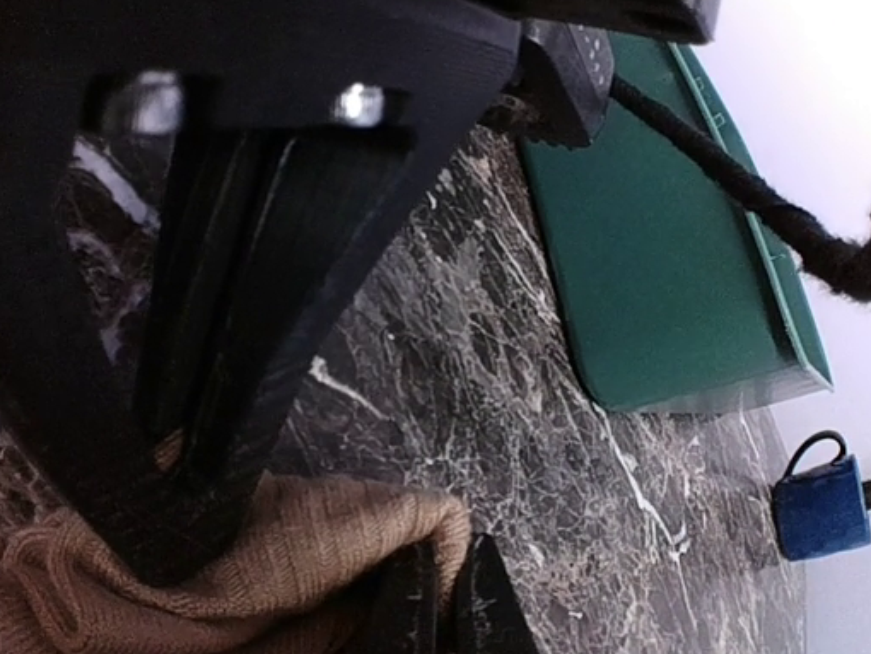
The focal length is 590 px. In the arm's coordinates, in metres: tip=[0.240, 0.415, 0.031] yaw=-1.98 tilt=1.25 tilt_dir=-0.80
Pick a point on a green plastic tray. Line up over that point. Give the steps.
Green plastic tray: at (682, 299)
Going straight down, the gripper lands at: (340, 585)
Offset right in the picture ≈ 0.095 m
Offset up in the picture ≈ 0.092 m
Picture right, in the arm's axes = (cos(yaw), sin(yaw)) = (cos(-1.98), sin(-1.98)) = (-0.398, -0.917)
Picture up, in the arm's axes = (-sin(yaw), cos(yaw)) = (0.917, -0.398)
Move = offset right * picture right + offset up * picture up = 0.095 * (-0.398, -0.917) + 0.092 * (0.917, -0.398) = (0.047, -0.124) m
New position = tip + move = (0.240, 0.415) + (0.047, -0.124) = (0.287, 0.291) m
Length of the move = sqrt(0.047^2 + (-0.124)^2) = 0.133 m
Lined up before moving (within 0.02 m)? 0.133 >= 0.02, so no
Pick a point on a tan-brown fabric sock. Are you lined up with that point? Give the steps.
Tan-brown fabric sock: at (60, 618)
Going straight down, the gripper lands at: (340, 585)
Offset right in the picture ≈ -0.056 m
Offset up in the picture ≈ -0.016 m
Picture right, in the arm's axes = (cos(yaw), sin(yaw)) = (cos(-1.98), sin(-1.98)) = (-0.398, -0.917)
Picture up, in the arm's axes = (-sin(yaw), cos(yaw)) = (0.917, -0.398)
Move = offset right * picture right + offset up * picture up = -0.056 * (-0.398, -0.917) + (-0.016) * (0.917, -0.398) = (0.008, 0.058) m
New position = tip + move = (0.240, 0.415) + (0.008, 0.058) = (0.248, 0.473) m
Length of the move = sqrt(0.008^2 + 0.058^2) = 0.059 m
Lined up (within 0.02 m)? 0.059 >= 0.02, so no
